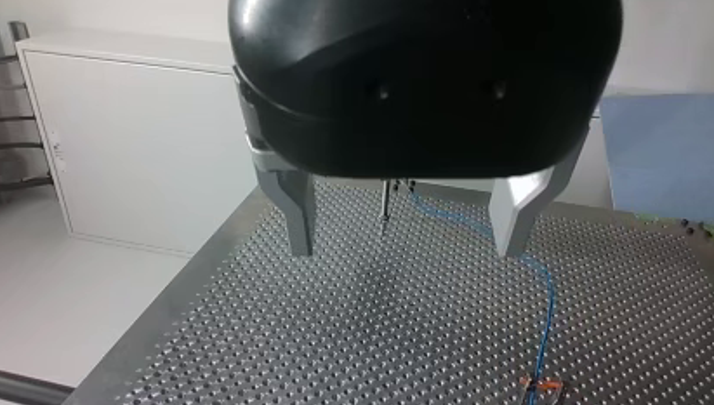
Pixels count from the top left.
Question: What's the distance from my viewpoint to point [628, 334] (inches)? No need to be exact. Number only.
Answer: 27

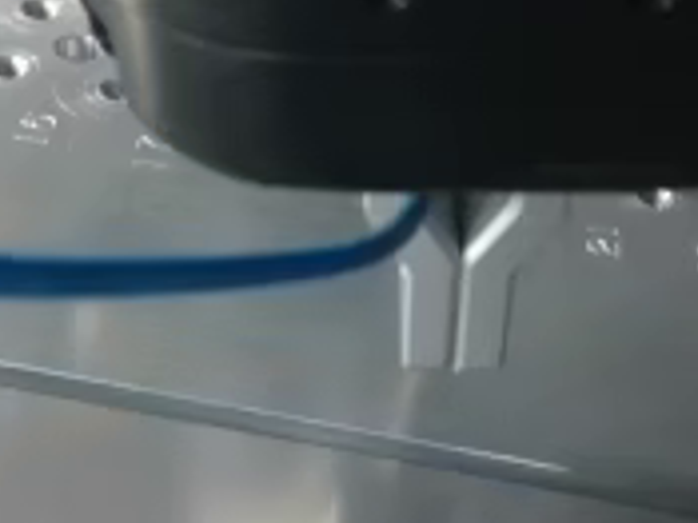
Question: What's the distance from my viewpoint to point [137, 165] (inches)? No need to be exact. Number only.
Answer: 8

